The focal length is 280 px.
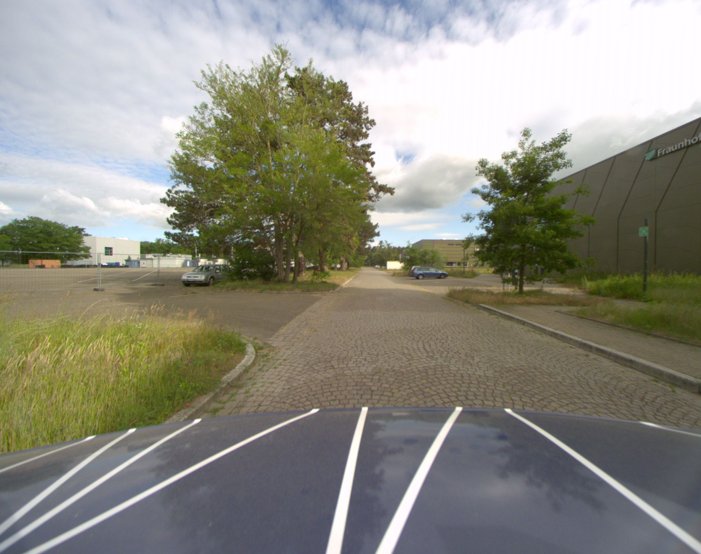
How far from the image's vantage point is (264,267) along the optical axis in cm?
1787

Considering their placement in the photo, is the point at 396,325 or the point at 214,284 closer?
the point at 396,325

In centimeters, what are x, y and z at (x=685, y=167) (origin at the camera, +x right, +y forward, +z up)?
(2023, 1542, 656)

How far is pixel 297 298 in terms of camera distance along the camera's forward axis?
546 inches

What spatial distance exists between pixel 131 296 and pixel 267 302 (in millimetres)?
7286

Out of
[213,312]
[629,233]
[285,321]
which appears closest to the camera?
[285,321]

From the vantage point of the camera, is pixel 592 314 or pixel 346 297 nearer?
pixel 592 314

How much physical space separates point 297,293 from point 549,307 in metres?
11.6

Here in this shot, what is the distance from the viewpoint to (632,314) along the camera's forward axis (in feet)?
23.2

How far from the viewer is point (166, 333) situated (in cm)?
540

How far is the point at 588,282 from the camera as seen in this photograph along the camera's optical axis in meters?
16.5

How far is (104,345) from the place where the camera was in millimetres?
4312

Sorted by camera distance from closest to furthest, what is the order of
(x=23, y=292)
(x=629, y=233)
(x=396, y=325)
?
(x=396, y=325)
(x=23, y=292)
(x=629, y=233)

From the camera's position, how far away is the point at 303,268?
2691 centimetres

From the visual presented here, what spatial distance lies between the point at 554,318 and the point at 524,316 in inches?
30.7

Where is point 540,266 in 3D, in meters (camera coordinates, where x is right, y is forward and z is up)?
(7.94, 11.14, 0.44)

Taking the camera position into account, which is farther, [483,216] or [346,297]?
[346,297]

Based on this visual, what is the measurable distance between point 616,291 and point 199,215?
26.3 meters

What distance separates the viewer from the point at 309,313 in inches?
397

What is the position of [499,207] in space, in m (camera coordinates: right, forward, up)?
(7.41, 13.22, 3.40)

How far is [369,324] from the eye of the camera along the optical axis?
305 inches

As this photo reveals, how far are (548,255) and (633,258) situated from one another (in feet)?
49.3

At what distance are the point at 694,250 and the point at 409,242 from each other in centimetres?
3114
